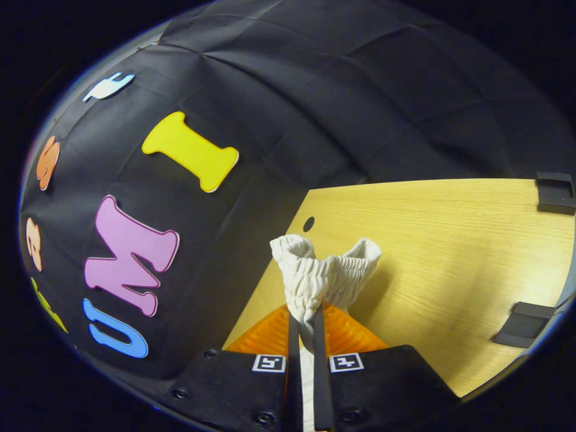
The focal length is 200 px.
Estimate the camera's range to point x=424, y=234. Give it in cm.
24.4
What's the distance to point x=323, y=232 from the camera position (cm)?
51.0
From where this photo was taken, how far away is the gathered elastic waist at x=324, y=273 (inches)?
5.5
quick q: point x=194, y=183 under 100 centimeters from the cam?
yes
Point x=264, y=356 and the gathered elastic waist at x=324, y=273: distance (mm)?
87
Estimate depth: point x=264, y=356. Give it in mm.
66
